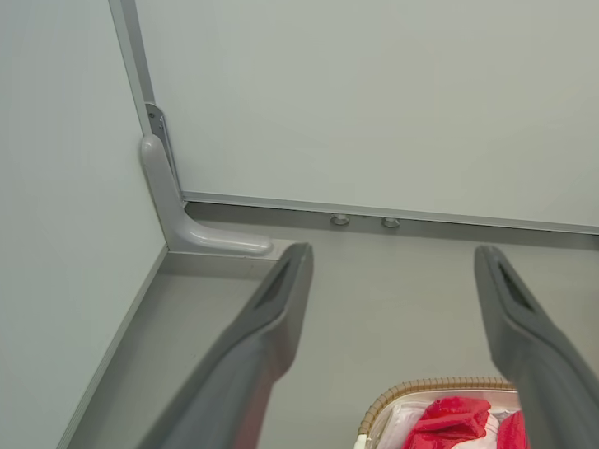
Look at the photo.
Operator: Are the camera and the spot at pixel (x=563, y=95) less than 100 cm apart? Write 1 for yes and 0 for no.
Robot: 1
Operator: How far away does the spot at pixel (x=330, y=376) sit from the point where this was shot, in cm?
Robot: 56.2 cm.
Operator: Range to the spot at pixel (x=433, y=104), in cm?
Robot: 59.4 cm.
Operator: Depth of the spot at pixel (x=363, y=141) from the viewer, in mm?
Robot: 649 mm.
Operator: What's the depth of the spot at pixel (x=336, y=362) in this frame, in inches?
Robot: 22.9 in.
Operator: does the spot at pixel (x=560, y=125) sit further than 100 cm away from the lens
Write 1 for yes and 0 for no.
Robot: 0
